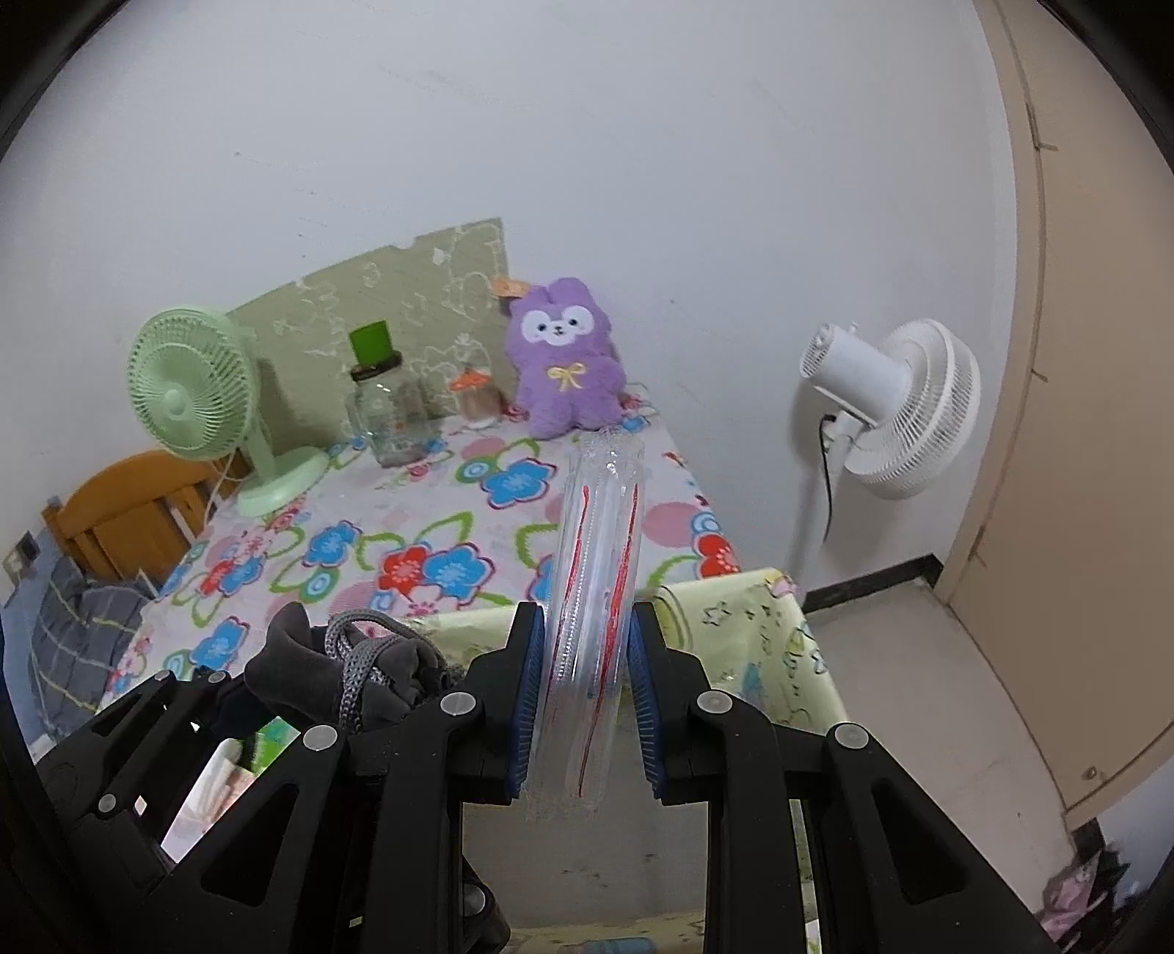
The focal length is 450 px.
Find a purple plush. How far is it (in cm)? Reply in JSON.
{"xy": [565, 360], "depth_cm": 52.9}
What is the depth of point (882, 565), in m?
1.024
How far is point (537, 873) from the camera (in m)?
0.170
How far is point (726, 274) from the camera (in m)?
0.596
